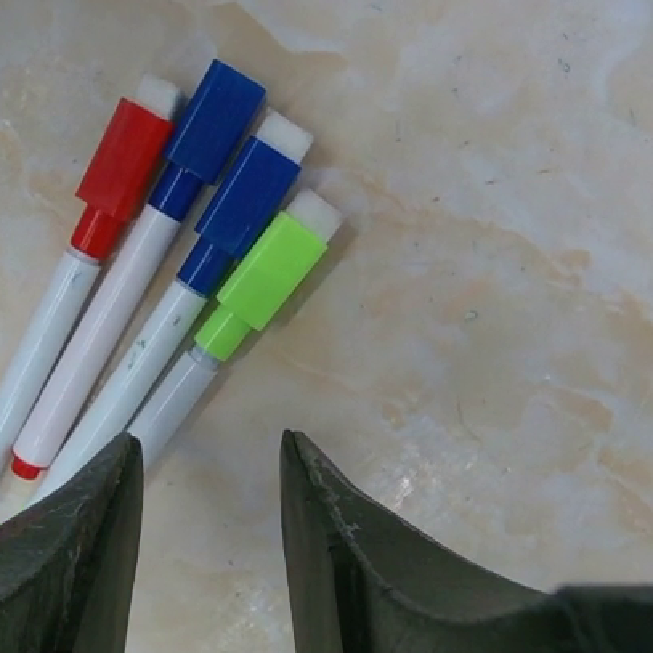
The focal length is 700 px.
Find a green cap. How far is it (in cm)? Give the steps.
Location: (283, 257)
Endpoints: (207, 353), (324, 203)
Apparent size = √((324 − 207)² + (353 − 203)²) = 190 px
Physical size ≈ 4.3 cm
Distance from the camera = focal length × physical size ÷ apparent size = 700 × 4.3 ÷ 190 = 15.8 cm
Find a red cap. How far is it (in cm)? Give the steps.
Location: (137, 133)
Endpoints: (82, 251), (148, 112)
Apparent size = √((148 − 82)² + (251 − 112)²) = 154 px
Physical size ≈ 3.4 cm
Distance from the camera = focal length × physical size ÷ apparent size = 700 × 3.4 ÷ 154 = 15.5 cm
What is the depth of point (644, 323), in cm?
15.8
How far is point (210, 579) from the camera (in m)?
0.17
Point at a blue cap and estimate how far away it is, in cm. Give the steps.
Location: (260, 177)
Endpoints: (192, 289), (276, 150)
Apparent size = √((276 − 192)² + (289 − 150)²) = 162 px
Physical size ≈ 3.5 cm
Distance from the camera = focal length × physical size ÷ apparent size = 700 × 3.5 ÷ 162 = 15.1 cm
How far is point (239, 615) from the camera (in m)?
0.18
